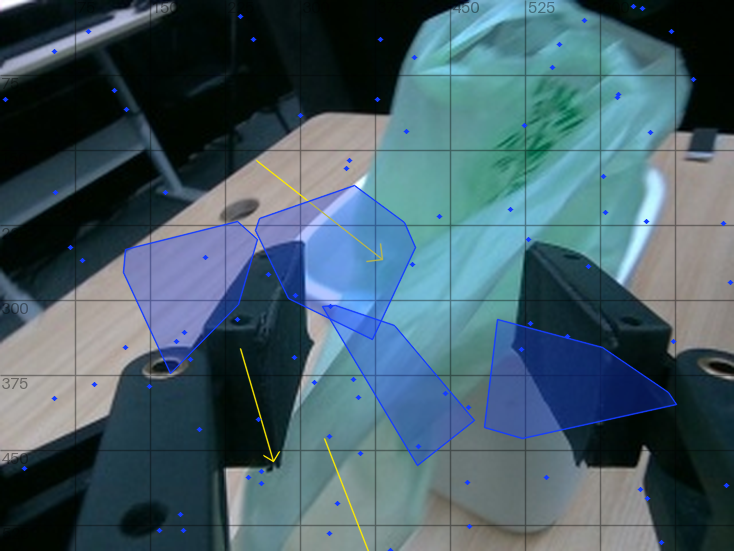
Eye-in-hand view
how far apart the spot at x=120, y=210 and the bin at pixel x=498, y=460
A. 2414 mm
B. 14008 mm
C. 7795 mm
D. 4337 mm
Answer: A. 2414 mm
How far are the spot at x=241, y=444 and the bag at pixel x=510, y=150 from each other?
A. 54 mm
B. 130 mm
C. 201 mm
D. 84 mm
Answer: B. 130 mm
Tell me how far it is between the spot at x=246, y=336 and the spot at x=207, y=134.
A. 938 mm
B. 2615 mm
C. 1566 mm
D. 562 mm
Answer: B. 2615 mm
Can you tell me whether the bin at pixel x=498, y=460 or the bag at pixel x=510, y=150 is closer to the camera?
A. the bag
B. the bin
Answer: A. the bag
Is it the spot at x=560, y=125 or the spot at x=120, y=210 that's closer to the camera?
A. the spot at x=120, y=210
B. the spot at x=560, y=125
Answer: B. the spot at x=560, y=125
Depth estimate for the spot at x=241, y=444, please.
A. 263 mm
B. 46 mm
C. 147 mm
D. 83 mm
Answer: D. 83 mm
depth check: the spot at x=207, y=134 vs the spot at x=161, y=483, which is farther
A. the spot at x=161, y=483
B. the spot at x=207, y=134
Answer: B. the spot at x=207, y=134
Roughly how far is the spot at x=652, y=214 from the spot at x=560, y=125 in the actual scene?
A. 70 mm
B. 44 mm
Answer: B. 44 mm
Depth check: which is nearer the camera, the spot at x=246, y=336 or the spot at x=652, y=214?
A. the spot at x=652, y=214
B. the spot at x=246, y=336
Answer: B. the spot at x=246, y=336
